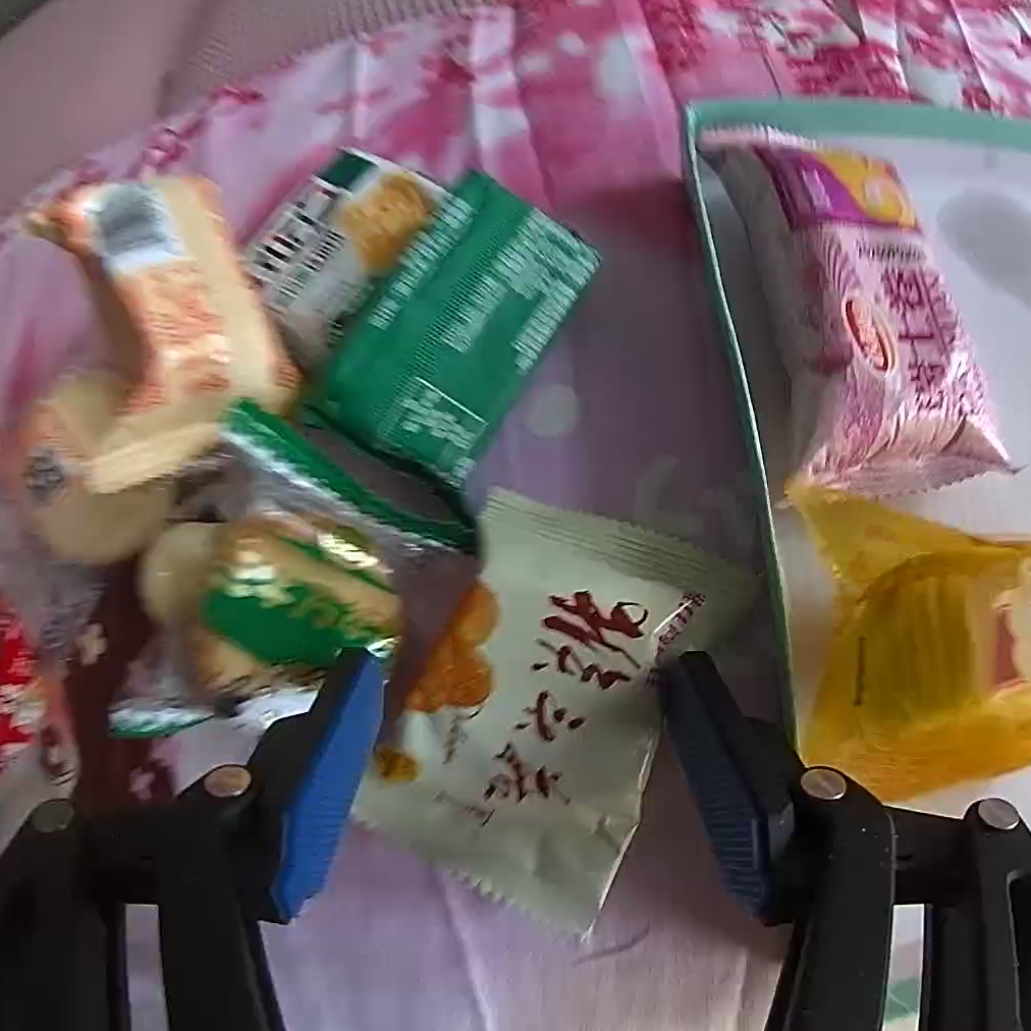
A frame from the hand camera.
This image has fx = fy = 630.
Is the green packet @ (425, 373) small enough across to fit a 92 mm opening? Yes.
